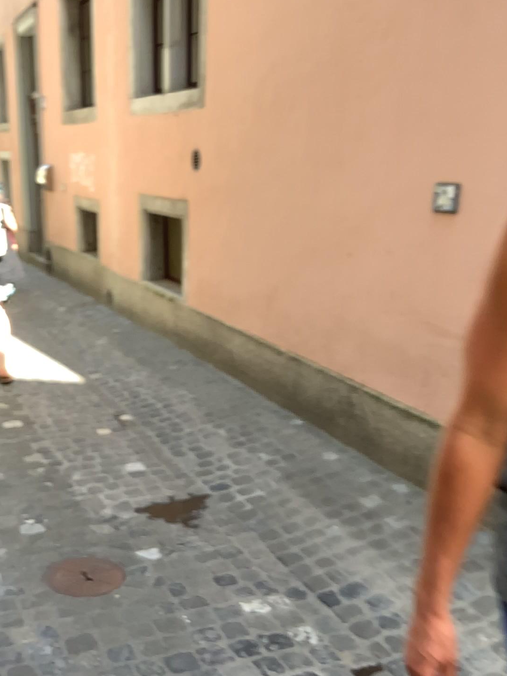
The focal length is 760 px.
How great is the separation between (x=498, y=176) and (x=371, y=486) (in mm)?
1498

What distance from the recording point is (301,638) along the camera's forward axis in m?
2.48

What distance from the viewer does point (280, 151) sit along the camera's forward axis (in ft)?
14.6

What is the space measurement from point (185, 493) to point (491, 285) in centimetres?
271

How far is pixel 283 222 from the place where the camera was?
4487 mm

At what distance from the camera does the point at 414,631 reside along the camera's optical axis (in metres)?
1.18

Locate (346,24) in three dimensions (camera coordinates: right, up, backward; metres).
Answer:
(0.46, 1.54, -3.77)

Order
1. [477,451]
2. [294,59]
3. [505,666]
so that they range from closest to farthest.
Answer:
[477,451] → [505,666] → [294,59]

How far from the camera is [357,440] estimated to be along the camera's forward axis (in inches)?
156

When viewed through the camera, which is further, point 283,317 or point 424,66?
point 283,317

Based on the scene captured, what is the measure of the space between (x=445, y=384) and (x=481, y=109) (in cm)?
114

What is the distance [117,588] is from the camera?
2699mm

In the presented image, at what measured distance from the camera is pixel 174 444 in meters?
4.14

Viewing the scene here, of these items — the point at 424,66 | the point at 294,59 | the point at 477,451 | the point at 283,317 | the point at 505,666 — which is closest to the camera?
the point at 477,451

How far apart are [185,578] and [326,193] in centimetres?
217

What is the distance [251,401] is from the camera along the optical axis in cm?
473

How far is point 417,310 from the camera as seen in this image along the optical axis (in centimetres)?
345

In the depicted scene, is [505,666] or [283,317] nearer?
[505,666]

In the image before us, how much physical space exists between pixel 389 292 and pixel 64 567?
6.24 feet

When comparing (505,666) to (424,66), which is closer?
(505,666)

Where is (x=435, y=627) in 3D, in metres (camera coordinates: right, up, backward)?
(0.28, -0.45, -1.18)

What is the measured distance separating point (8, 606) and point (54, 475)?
3.95 ft

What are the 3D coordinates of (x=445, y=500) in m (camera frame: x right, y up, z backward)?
(0.29, -0.25, -1.16)
